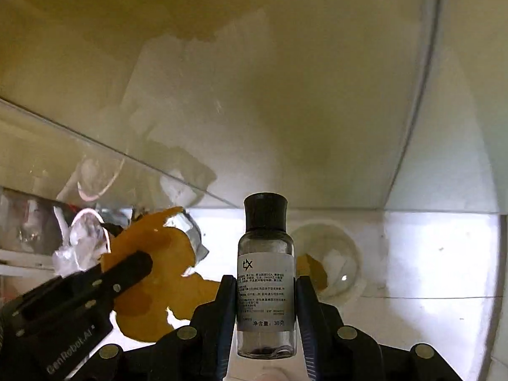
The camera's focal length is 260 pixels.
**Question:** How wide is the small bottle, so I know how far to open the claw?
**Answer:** 1.0 inches.

